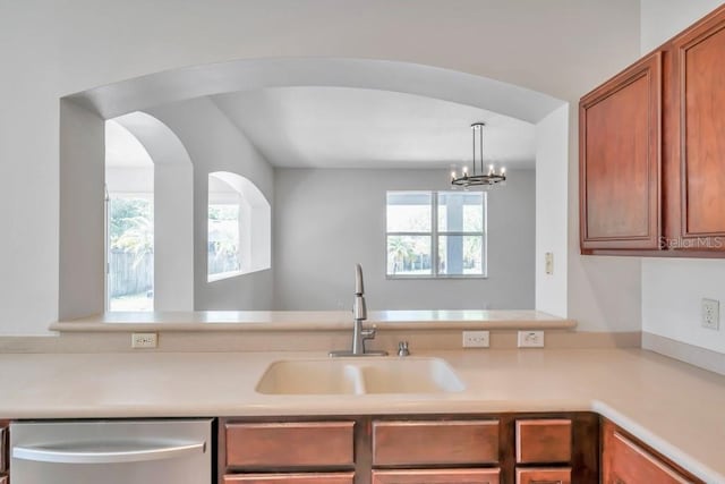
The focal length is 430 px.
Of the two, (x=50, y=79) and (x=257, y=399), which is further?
(x=50, y=79)

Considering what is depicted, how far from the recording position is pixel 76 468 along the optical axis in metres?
1.23

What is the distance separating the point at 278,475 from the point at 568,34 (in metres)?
2.11

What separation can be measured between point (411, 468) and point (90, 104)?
2.11 metres

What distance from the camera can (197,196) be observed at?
11.9ft

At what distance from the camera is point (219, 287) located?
4.16 meters

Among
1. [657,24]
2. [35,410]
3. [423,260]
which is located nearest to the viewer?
[35,410]

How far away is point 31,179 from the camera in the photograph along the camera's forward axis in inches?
73.9

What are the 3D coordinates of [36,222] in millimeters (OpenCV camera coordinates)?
(-1428, -84, 1876)

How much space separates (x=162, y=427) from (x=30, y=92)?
5.34 feet

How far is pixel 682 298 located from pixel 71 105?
2755mm

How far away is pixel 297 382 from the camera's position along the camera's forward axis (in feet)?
5.81

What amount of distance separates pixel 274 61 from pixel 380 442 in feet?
5.31

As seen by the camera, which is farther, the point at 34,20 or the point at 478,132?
the point at 478,132

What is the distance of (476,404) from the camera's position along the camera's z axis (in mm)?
1272

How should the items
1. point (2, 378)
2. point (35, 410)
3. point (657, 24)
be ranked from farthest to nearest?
point (657, 24) → point (2, 378) → point (35, 410)

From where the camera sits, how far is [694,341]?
165 cm

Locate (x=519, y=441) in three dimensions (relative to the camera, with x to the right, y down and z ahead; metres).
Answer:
(0.47, 0.59, 1.27)

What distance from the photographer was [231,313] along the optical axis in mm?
2160

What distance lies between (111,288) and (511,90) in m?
6.54

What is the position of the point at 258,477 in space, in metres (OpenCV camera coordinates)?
(-0.31, 0.69, 1.26)

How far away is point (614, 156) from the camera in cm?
161
